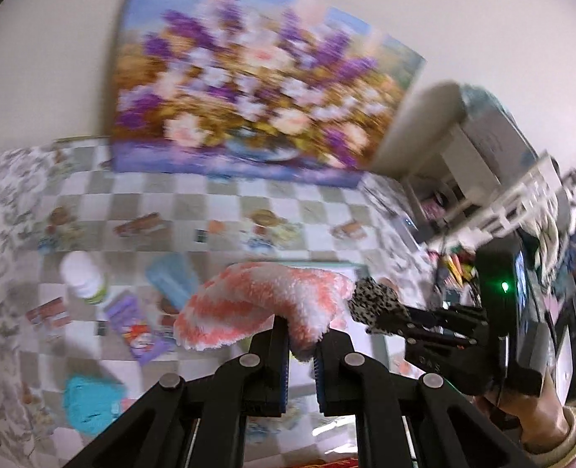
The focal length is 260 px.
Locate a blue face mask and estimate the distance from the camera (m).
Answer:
[173,280], 0.376 m

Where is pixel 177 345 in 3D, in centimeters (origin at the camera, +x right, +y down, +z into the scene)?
(-17.6, 17.3, 34.9)

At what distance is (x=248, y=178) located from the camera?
1.832ft

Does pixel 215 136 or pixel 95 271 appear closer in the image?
pixel 95 271

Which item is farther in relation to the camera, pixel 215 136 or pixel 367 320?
pixel 215 136

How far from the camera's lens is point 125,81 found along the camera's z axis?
324mm

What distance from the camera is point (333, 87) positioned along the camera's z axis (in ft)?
1.477

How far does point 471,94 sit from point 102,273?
2.952 ft

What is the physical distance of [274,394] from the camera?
6.5 centimetres

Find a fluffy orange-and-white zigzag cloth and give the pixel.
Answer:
[256, 301]

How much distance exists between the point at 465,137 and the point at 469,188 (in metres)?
0.148

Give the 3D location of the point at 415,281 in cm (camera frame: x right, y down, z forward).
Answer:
(33.0, 12.2, 60.0)

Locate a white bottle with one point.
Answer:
[83, 278]

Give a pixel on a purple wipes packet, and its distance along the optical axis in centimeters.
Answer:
(135,326), 32.1 centimeters

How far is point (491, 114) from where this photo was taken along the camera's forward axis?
1.487 feet

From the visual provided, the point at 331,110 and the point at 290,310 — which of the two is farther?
the point at 331,110

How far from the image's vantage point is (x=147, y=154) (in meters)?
0.442

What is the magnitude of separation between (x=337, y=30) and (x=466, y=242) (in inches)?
30.37

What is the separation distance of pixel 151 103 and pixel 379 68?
1.486 ft

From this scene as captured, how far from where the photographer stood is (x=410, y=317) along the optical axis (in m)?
0.235

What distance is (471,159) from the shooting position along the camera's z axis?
566 mm
